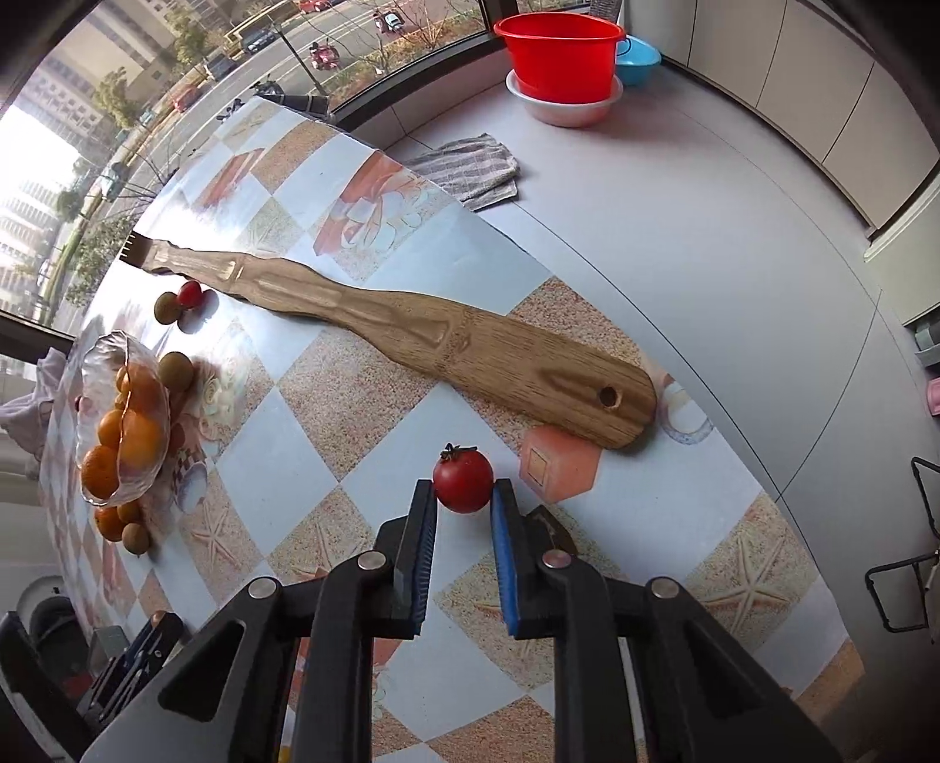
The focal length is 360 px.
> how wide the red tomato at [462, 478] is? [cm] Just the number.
2.0
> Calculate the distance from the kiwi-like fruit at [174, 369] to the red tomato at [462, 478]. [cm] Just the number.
19.3
